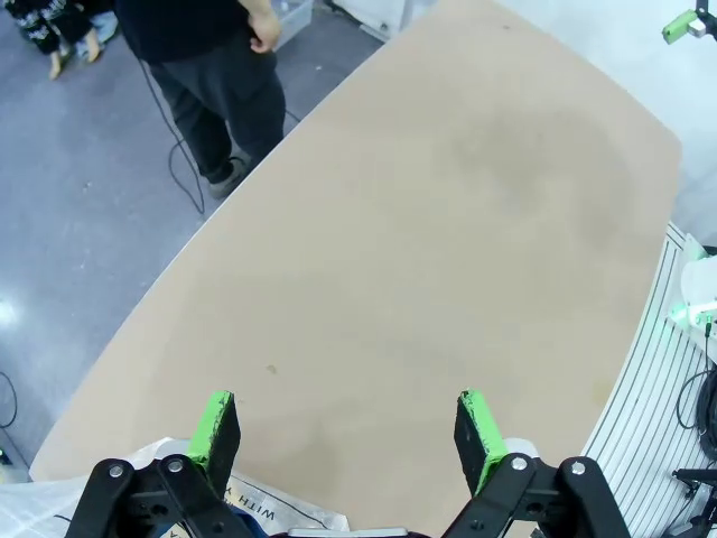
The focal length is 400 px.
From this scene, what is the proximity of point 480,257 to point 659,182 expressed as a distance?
38.5 centimetres

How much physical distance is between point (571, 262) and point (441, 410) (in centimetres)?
25.2

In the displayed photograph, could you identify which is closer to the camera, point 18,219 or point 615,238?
point 615,238

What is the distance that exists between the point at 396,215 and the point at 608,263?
0.980ft

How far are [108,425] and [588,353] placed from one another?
57.1 centimetres

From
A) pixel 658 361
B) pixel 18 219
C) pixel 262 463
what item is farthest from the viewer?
pixel 18 219

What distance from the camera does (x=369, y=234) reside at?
44.7 cm

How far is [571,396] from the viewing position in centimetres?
43.0

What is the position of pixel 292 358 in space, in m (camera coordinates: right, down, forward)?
(-0.076, 0.070, 0.408)

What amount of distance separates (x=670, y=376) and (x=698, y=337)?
0.108 metres

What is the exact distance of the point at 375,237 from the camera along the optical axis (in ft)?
1.469

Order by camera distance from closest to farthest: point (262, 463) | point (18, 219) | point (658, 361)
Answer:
point (262, 463), point (658, 361), point (18, 219)

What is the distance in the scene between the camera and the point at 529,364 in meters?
0.433

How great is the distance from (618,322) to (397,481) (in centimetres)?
34.6

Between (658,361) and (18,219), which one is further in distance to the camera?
(18,219)

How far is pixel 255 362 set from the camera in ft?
1.322

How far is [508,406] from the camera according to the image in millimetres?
420

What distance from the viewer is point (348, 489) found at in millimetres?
385

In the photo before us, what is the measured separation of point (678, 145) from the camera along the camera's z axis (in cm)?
55.7

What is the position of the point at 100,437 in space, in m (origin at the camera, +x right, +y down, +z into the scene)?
(-0.300, 0.166, 0.365)

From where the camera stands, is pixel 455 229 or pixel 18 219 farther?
pixel 18 219

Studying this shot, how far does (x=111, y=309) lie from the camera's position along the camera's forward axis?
105.1 cm

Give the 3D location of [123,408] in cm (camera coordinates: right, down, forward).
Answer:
(-26.6, 13.0, 37.6)
